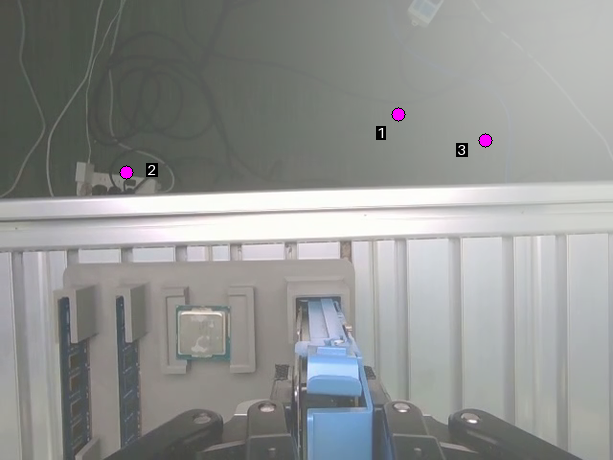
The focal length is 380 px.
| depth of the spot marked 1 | 1105 mm |
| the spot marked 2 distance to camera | 1104 mm |
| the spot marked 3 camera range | 1114 mm |
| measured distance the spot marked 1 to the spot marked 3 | 269 mm |
